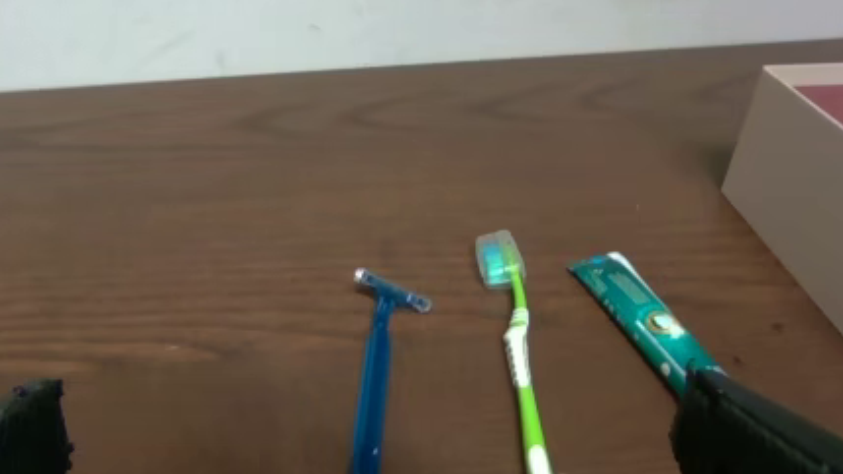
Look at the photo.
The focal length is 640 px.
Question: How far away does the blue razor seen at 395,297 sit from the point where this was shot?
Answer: 349 mm

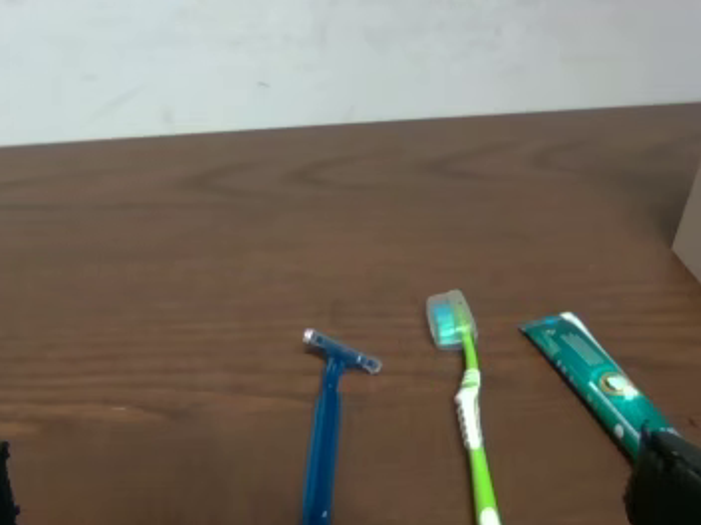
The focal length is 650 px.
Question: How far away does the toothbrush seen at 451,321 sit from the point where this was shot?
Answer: 359 mm

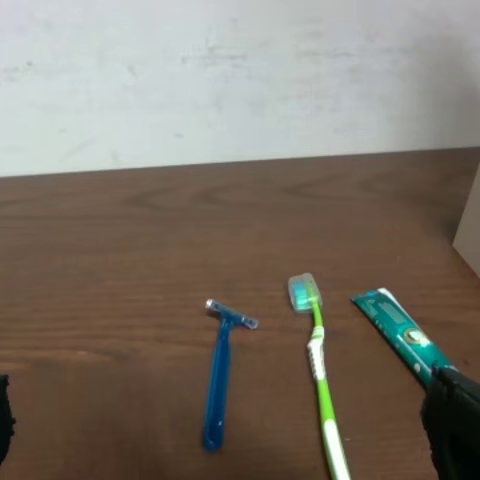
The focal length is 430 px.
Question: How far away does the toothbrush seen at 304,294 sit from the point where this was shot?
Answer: 359 mm

